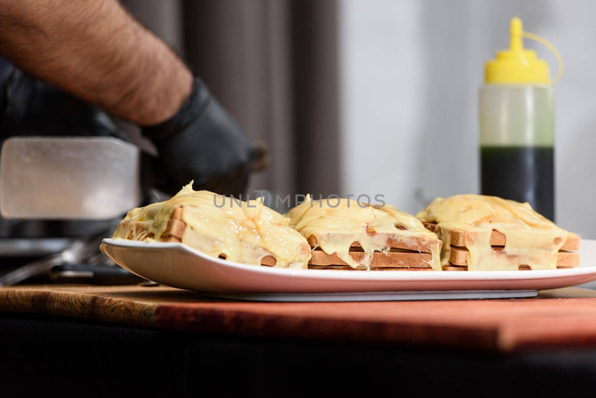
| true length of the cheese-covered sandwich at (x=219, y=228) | 11.5 cm |
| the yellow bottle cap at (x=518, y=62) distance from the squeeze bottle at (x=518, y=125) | 5.6 cm |
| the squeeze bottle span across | 6.2 cm |
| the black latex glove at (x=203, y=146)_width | 10.7 cm |
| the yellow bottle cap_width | 5.8 cm |
